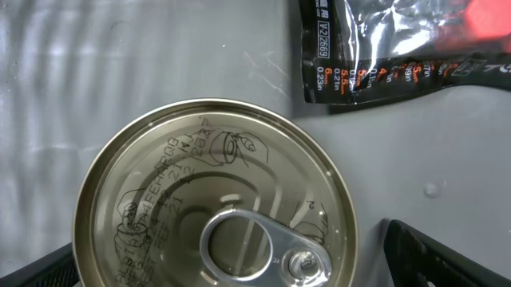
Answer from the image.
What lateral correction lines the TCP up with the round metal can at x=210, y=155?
Left: 1.1 cm.
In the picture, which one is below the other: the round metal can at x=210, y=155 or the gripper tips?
The gripper tips.
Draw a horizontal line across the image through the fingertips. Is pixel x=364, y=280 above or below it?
Below.
